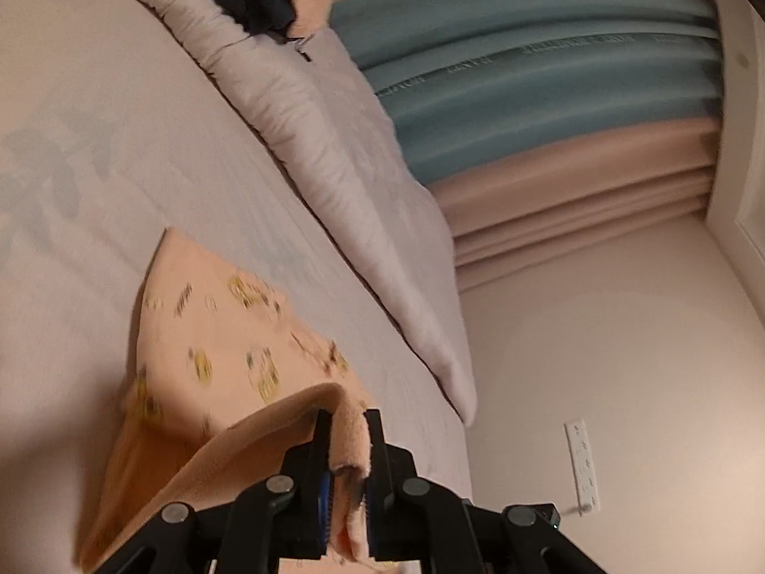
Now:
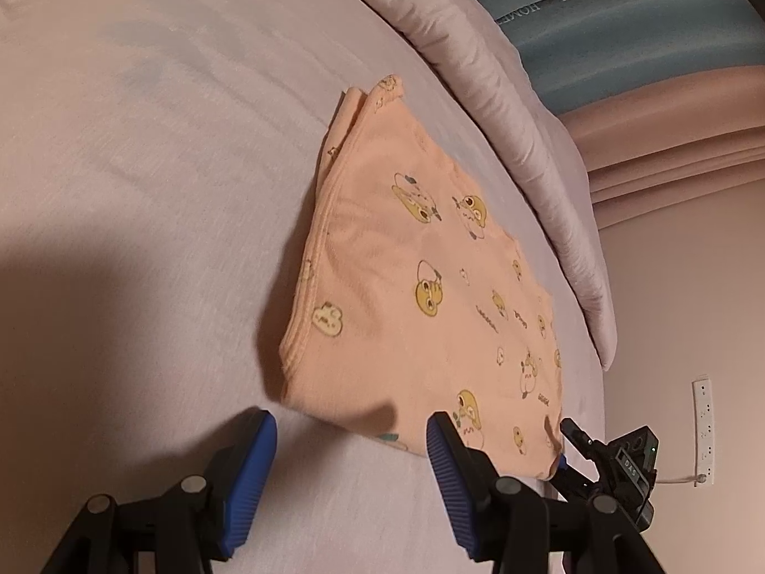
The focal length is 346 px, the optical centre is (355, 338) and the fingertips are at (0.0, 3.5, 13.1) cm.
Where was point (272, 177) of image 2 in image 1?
[91, 339]
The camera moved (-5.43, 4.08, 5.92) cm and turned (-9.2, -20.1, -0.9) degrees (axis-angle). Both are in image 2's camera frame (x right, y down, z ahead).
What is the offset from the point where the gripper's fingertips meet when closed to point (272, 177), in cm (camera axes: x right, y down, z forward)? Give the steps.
In image 1: (91, 339)
Lens distortion: too large to triangulate
Depth by eye ~ 13.9 cm
Right of the camera ~ -3.7 cm
Down from the camera ~ -7.2 cm
From the fingertips = (right, down, depth) - fingertips = (-3.7, -7.2, 13.9) - (0.0, 3.5, 13.1) = (-3.7, -10.7, 0.8) cm
Would closing now pinch that exact spot? no
